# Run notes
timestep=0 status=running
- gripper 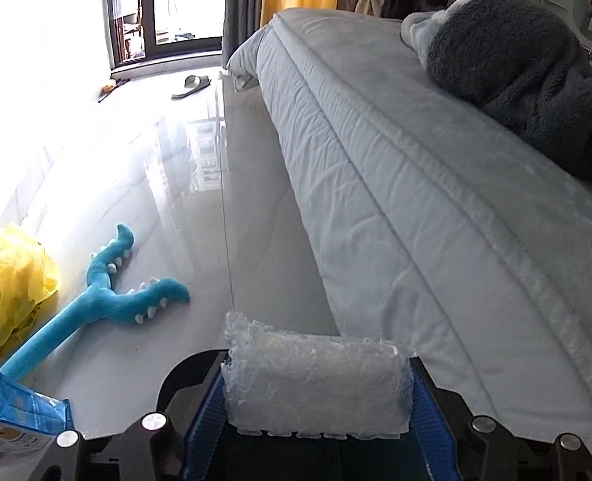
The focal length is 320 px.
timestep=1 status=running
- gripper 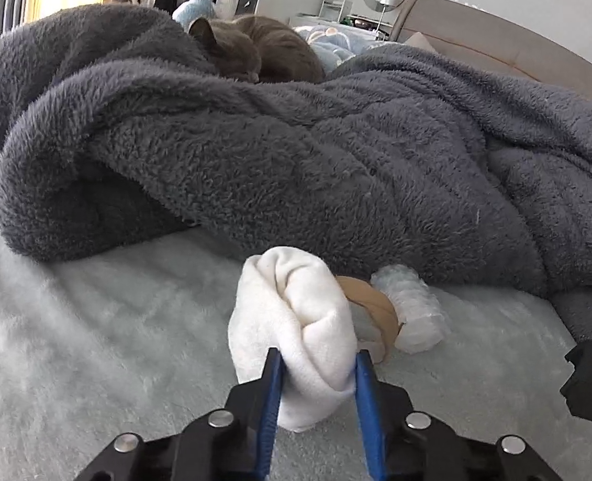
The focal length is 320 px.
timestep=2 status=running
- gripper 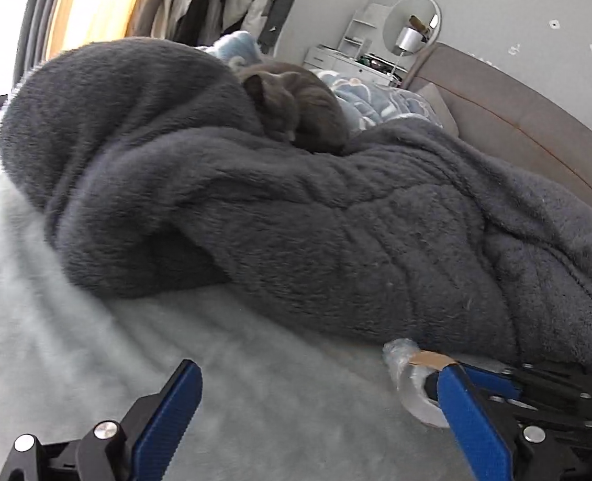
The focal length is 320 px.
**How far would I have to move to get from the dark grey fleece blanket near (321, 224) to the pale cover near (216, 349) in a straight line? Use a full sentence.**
The actual distance between the dark grey fleece blanket near (321, 224) and the pale cover near (216, 349) is close to 11.6 cm.

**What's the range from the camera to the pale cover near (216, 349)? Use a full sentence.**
The distance between the lens and the pale cover near (216, 349) is 21.0 cm.

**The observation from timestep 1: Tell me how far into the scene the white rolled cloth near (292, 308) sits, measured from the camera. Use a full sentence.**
The white rolled cloth near (292, 308) is at a depth of 12.1 cm.

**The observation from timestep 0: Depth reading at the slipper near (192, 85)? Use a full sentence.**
The slipper near (192, 85) appears at a camera distance of 138.1 cm.

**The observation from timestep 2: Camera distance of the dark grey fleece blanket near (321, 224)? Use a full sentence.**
From the lens, the dark grey fleece blanket near (321, 224) is about 23.2 cm away.

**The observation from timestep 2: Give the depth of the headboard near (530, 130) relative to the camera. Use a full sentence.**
From where the picture was taken, the headboard near (530, 130) is about 130.4 cm away.

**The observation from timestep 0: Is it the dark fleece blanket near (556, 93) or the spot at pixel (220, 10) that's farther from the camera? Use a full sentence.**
Between the dark fleece blanket near (556, 93) and the spot at pixel (220, 10), the greater distance from the camera belongs to the spot at pixel (220, 10).

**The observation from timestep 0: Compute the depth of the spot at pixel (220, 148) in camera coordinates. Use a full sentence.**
Along the camera's viewing axis, the spot at pixel (220, 148) is 100.5 cm out.

